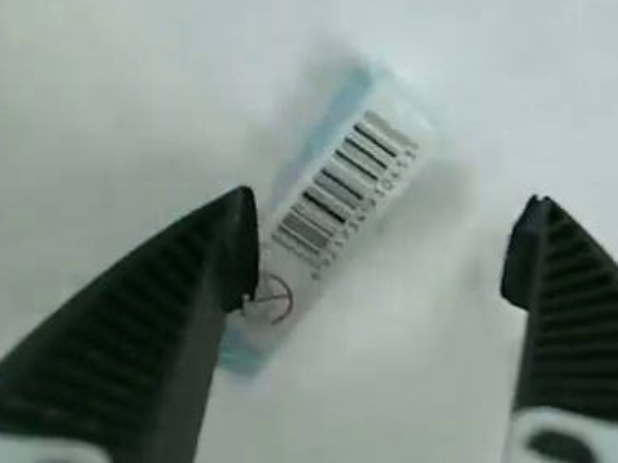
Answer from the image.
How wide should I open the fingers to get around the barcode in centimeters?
1.3 centimetres
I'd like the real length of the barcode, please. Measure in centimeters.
3.4 centimetres
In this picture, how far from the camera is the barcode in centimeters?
15.2 centimetres
